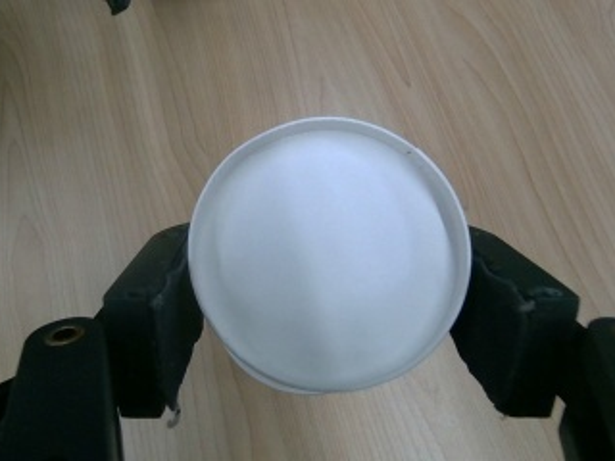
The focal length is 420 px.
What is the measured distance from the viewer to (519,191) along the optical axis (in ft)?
0.930

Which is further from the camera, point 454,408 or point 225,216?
point 454,408

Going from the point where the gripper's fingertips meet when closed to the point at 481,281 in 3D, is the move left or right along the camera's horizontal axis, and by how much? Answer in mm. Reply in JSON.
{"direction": "right", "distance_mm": 30}

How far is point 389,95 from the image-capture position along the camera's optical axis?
11.82 inches

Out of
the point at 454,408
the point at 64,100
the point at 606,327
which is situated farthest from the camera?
the point at 64,100

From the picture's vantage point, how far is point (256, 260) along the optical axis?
81 millimetres

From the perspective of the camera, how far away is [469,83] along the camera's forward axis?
0.304 metres

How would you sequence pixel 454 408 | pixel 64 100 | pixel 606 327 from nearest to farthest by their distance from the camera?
pixel 606 327 → pixel 454 408 → pixel 64 100

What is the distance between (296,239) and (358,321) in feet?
0.064

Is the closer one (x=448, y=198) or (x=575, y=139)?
(x=448, y=198)

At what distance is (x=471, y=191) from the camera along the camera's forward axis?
282mm

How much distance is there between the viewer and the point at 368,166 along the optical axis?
0.084 metres

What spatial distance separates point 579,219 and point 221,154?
0.786ft

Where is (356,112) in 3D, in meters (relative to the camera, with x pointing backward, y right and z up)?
(-0.296, 0.034, 0.083)

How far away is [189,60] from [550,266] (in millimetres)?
285

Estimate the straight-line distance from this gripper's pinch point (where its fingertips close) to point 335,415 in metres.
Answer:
0.166

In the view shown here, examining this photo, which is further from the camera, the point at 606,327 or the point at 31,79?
the point at 31,79

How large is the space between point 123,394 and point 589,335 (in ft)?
0.252

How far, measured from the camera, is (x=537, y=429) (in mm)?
245

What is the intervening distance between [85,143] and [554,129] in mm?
327

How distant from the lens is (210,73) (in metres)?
0.302

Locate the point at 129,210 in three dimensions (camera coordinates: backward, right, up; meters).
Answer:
(-0.273, -0.119, 0.014)

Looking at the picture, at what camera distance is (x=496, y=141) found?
0.961 feet

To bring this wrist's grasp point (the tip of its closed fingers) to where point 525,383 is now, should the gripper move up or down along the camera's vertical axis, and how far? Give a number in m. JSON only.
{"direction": "down", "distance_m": 0.020}

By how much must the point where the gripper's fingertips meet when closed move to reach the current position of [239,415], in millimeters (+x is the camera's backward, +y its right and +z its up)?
(-129, -43, -102)

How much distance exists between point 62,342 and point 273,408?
0.201 metres

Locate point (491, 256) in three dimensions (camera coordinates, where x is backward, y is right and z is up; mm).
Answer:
(-83, 35, -5)
